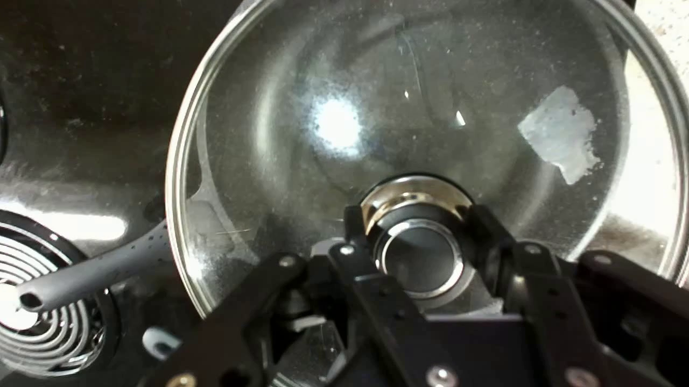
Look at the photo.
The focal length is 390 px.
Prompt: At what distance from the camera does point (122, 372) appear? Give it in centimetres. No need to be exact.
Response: about 49 cm

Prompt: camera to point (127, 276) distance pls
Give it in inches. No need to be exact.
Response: about 12 in

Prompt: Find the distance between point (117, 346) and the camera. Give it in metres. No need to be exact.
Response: about 0.47 m

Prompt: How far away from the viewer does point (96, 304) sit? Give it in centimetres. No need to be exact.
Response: about 44 cm

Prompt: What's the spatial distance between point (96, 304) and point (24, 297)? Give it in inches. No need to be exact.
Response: about 5 in

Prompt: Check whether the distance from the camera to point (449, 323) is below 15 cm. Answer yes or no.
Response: yes

